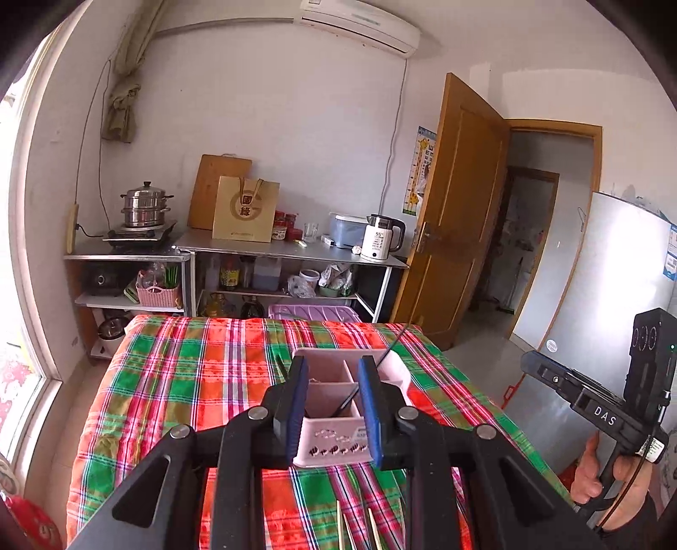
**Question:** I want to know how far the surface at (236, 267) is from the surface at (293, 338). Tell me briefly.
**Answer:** About 1.01 m.

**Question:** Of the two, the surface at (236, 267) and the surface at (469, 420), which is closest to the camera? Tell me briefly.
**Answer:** The surface at (469, 420) is in front.

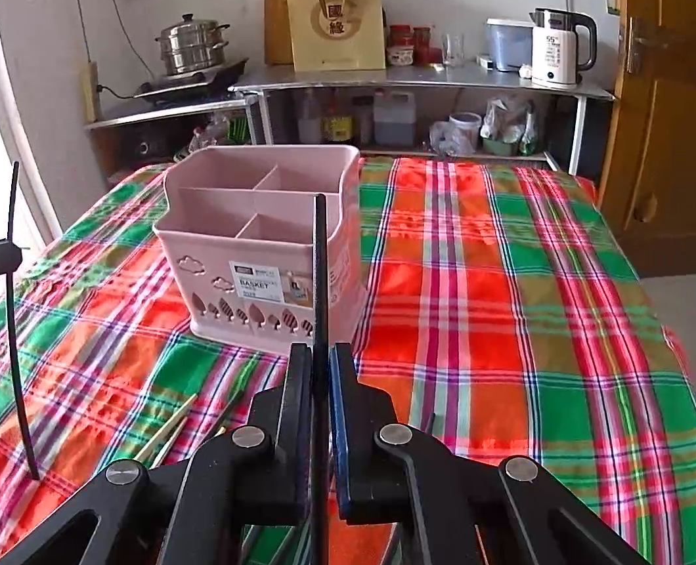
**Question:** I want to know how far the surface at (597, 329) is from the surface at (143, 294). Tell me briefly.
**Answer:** About 0.44 m.

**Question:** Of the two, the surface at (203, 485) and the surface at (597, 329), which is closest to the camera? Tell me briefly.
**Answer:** The surface at (203, 485) is in front.

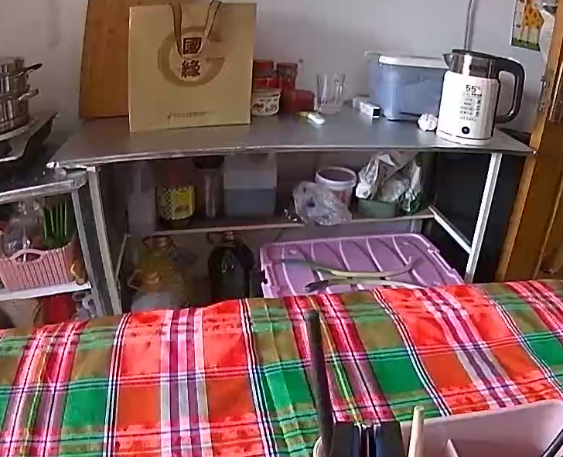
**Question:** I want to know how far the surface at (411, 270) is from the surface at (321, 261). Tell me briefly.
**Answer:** About 0.26 m.

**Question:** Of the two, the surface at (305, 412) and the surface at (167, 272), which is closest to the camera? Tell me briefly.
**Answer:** The surface at (305, 412) is in front.

